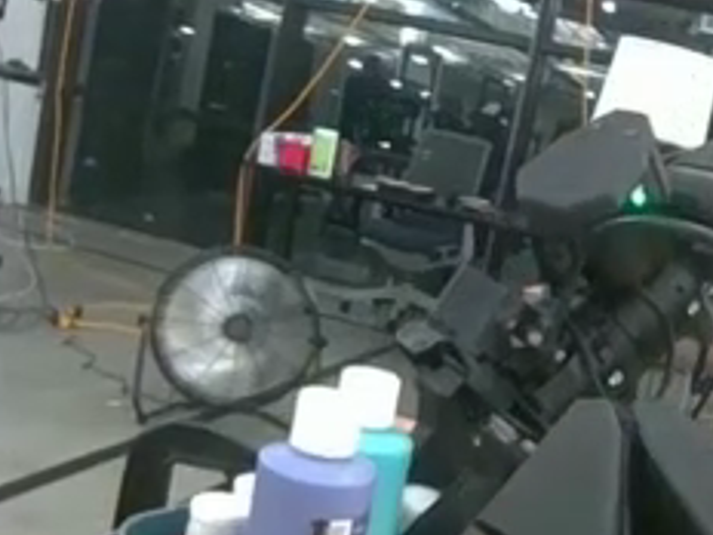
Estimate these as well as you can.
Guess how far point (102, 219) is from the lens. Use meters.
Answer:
5.092 m.
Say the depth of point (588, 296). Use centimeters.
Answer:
49.6 cm.
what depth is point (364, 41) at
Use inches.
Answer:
181.2 in.
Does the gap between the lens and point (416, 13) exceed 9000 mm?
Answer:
No.
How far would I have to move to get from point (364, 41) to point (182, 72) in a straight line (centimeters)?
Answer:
89.6 cm.
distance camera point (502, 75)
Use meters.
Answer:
4.413 m.
